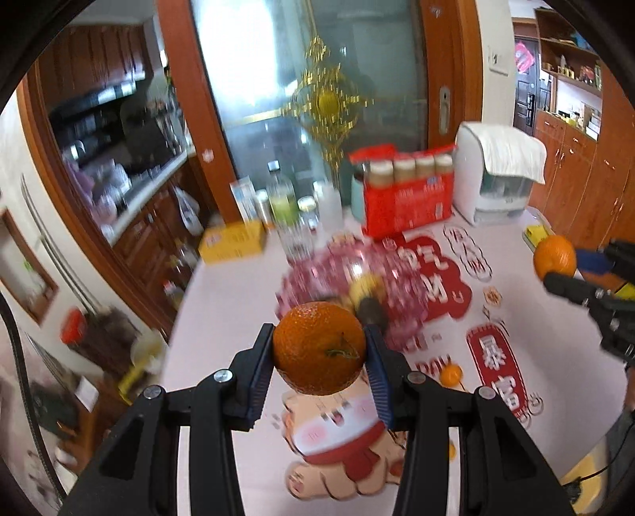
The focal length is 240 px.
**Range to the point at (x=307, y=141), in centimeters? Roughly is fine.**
Around 64 cm

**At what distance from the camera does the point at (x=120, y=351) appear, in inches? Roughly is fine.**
Around 40 in

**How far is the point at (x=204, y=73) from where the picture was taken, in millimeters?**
Around 434 mm

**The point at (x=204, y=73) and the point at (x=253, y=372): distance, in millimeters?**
Around 707 mm

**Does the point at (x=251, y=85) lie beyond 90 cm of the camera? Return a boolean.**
False

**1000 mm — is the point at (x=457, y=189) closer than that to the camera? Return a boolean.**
True

